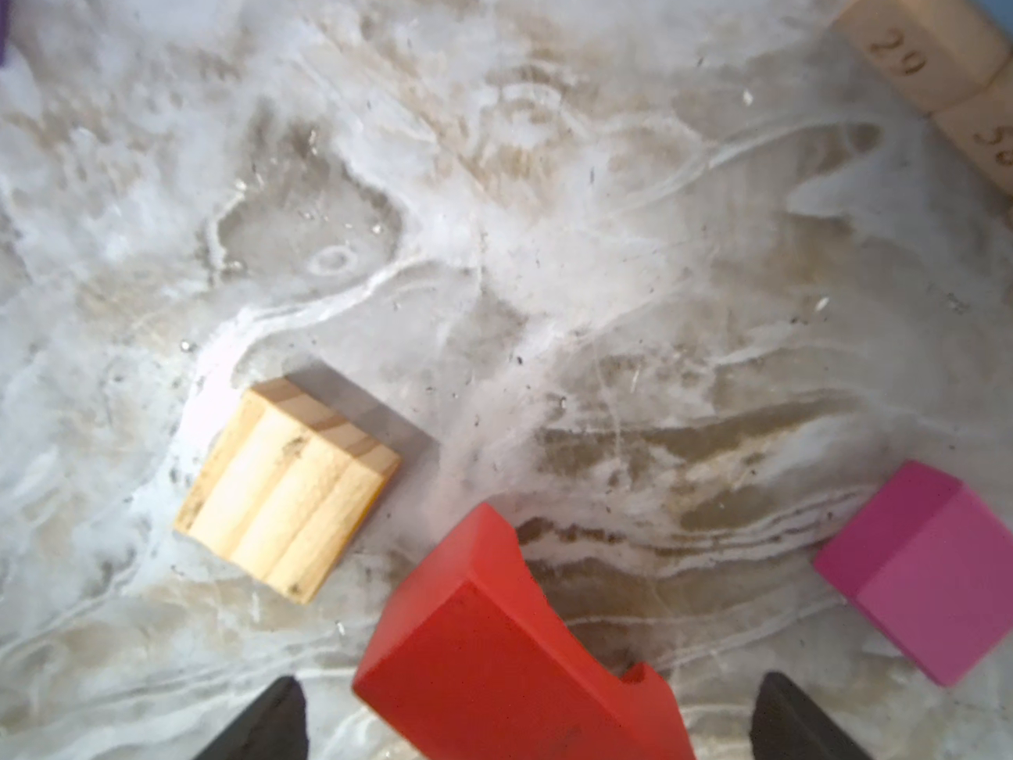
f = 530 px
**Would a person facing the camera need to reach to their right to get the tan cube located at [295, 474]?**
Yes

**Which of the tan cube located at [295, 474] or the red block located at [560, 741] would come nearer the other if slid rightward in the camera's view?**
The tan cube

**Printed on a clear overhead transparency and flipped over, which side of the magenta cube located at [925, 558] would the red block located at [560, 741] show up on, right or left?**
Right

